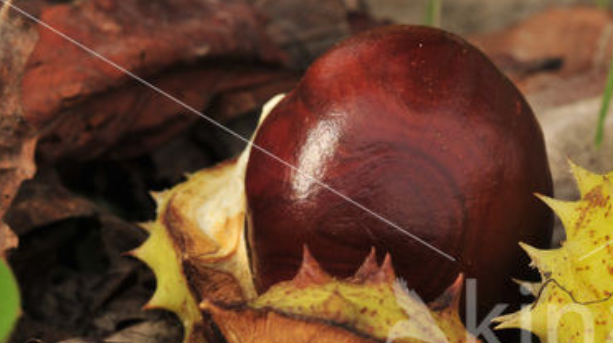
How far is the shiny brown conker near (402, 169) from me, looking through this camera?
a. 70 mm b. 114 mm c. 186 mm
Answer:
c. 186 mm
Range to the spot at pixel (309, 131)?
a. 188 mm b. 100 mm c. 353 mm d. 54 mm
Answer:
a. 188 mm
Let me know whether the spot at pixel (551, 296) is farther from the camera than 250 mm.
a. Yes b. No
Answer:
b. No
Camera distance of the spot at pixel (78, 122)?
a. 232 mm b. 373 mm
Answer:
a. 232 mm
